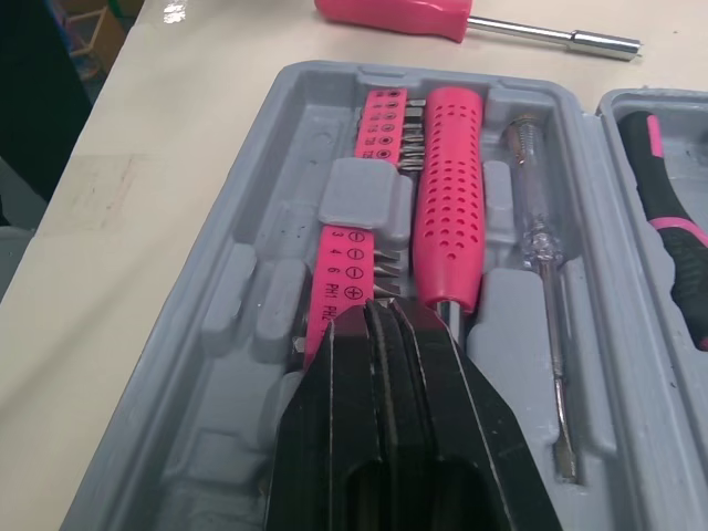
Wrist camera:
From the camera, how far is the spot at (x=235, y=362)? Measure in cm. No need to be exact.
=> 11
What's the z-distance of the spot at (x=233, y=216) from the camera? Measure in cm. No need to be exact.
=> 13
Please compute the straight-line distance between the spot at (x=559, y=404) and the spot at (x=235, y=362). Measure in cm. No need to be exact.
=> 8
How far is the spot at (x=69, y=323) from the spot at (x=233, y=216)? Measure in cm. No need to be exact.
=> 6
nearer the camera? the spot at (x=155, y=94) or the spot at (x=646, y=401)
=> spot at (x=646, y=401)
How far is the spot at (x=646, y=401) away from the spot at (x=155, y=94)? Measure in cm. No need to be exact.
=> 22
